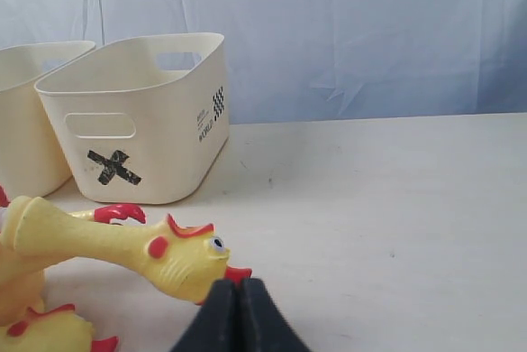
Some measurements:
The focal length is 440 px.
If the image were mistakenly rotated a full 360 degrees, which side of centre would the yellow rubber chicken located at x=5, y=242 land on, right or left?
Answer: Left
Suppose a fan blew on the yellow rubber chicken located at x=5, y=242 from the side that faces the centre of the picture. Which way would it get pushed, right or left?
Answer: Left
